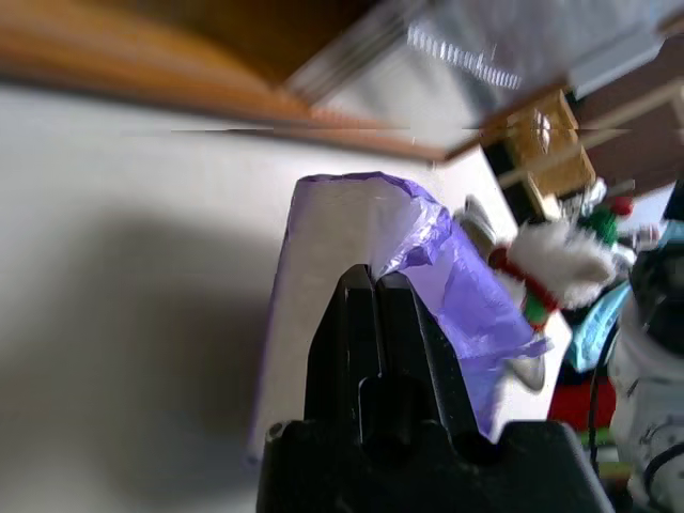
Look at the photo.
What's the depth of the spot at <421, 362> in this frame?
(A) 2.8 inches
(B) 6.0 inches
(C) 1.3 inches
A
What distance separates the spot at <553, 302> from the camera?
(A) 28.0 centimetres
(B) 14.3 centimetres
A
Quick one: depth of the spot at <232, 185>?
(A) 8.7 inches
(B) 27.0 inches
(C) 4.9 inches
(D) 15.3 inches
A
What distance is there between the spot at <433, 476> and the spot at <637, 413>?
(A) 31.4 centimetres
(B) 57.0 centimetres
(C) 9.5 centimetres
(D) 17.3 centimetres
A
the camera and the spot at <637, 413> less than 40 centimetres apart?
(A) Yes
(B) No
A
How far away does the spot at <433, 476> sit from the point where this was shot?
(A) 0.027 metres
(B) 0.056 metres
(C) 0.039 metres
B
